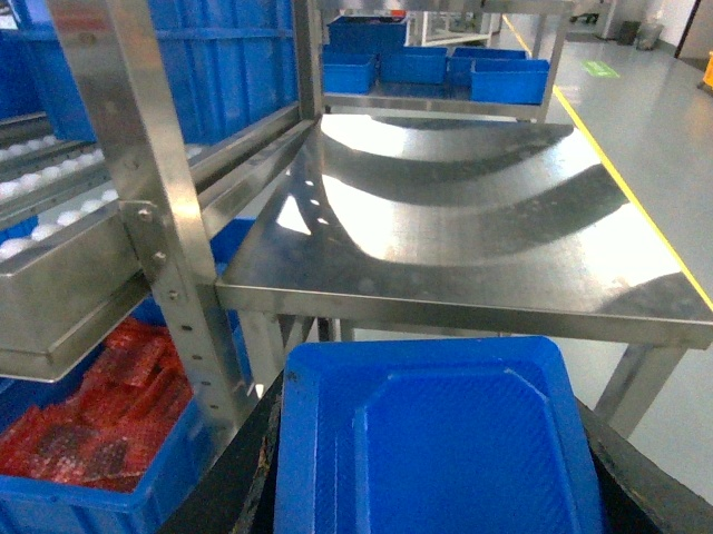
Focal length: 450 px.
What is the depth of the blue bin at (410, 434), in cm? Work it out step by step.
Physical size ~ 4.6 cm
Opposite edges: (280, 434), (584, 434)
Size in the image = 584 - 280 = 304 px
Distance from the camera = focal length * physical size / size in the image = 450 * 4.6 / 304 = 6.8 cm
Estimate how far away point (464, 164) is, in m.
0.803
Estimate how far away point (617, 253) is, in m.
0.565
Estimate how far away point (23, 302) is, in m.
0.320
